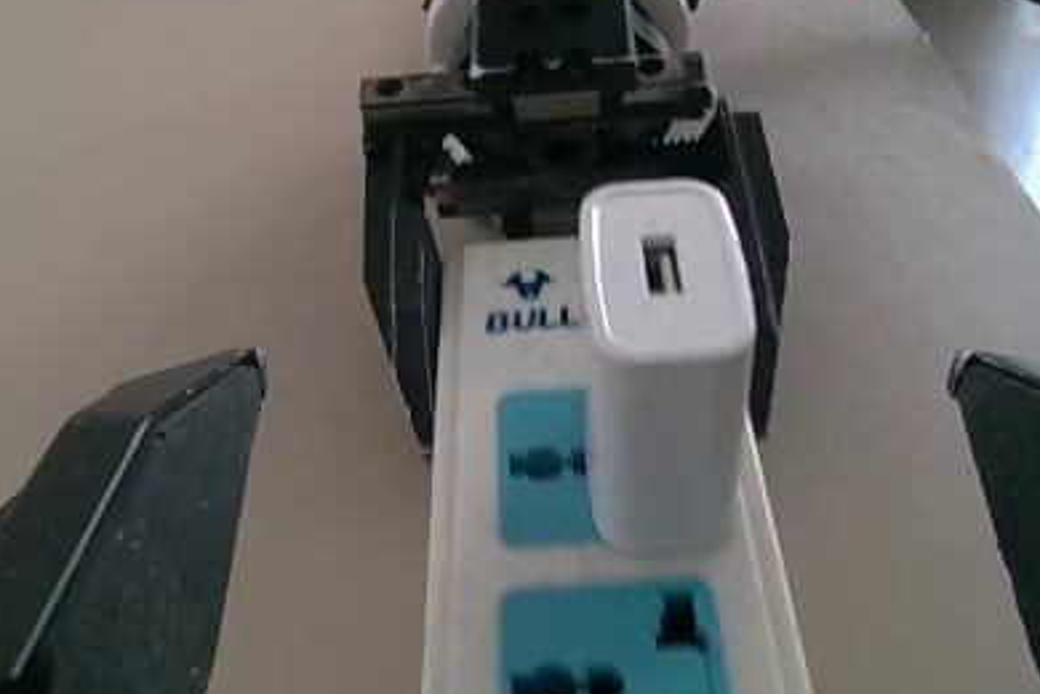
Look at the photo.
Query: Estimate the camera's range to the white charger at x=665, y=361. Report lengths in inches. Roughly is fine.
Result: 5 in
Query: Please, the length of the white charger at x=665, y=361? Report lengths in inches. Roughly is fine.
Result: 2 in
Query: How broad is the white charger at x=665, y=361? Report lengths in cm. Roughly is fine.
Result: 2 cm
